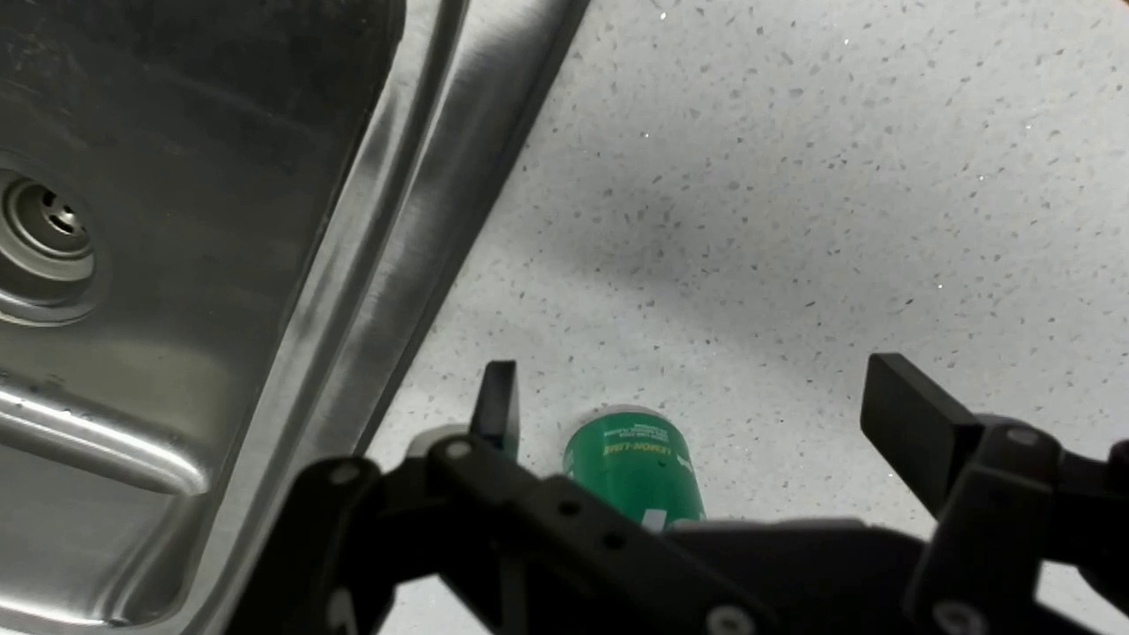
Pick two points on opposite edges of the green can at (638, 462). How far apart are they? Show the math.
True size ≈ 6.1 cm
Edge pixels: (583, 425), (702, 505)
Size in the image = √((702 - 583)² + (505 - 425)²) = 143 px
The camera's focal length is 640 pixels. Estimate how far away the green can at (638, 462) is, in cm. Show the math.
Depth = focal length · true size / size in the image = 640 · 6.1 / 143 = 27.3 cm
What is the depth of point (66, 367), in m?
0.417
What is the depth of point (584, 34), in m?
0.208
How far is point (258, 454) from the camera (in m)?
0.296
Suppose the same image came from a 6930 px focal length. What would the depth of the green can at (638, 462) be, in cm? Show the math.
Depth = focal length · true size / size in the image = 6930 · 6.1 / 143 = 295.6 cm
